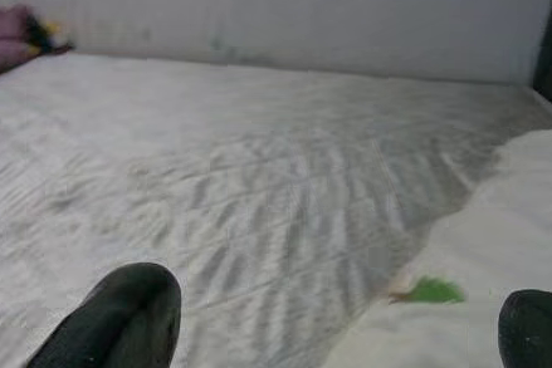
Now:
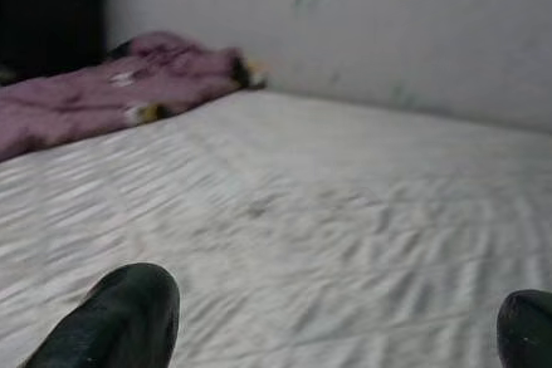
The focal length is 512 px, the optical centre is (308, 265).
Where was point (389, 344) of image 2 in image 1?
[197, 328]
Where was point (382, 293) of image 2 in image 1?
[193, 274]
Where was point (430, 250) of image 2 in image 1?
[243, 219]
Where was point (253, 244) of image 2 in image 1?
[56, 243]
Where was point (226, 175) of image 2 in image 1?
[26, 164]
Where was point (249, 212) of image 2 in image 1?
[53, 206]
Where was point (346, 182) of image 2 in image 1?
[161, 155]
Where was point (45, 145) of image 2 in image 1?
out of view
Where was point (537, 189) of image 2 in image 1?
[350, 136]
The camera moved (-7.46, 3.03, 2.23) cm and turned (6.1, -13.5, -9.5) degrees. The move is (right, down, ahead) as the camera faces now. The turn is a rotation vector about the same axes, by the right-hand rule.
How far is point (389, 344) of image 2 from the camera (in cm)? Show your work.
Same point in image 1: (197, 328)
Lens distortion: small
With the camera's turn undone = (197, 328) rotated by (-6.1, 13.5, 9.5) degrees = (305, 373)
Disparity in x = 305 − 389 = -84 px
Pixels from centre = 305 − 308 = -3 px
Depth = (focal length × move right − pixels from centre × move ahead) / disparity = (512 × (-7.46) − (-3) × 2.23) / (-84) = (-3819.52 − (-6.69)) / (-84) = -3812.83 / (-84) = 45.4 cm
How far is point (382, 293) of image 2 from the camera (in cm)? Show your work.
Same point in image 1: (193, 274)
Lens distortion: small
With the camera's turn undone = (193, 274) rotated by (-6.1, 13.5, 9.5) degrees = (310, 319)
Disparity in x = 310 − 382 = -72 px
Pixels from centre = 310 − 308 = 2 px
Depth = (focal length × move right − pixels from centre × move ahead) / disparity = (512 × (-7.46) − 2 × 2.23) / (-72) = (-3819.52 − 4.46) / (-72) = -3823.98 / (-72) = 53.1 cm
